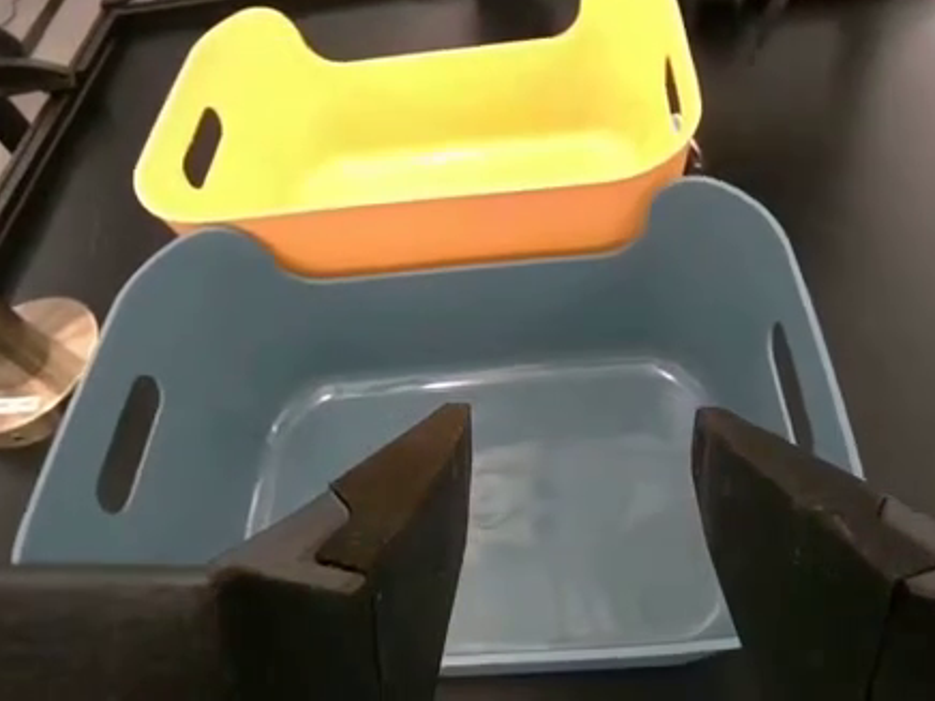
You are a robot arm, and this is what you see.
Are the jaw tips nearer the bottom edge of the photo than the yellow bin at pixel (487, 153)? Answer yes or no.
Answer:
yes
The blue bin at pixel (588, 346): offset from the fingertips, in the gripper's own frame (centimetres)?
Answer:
2.6 centimetres right, 8.8 centimetres down, 25.9 centimetres forward
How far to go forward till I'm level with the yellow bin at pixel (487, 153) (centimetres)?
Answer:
39.7 centimetres
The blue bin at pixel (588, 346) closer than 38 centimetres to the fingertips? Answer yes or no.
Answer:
yes
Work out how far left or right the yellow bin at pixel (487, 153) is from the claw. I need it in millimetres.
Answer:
35 millimetres left
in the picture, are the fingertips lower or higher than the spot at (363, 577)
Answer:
higher
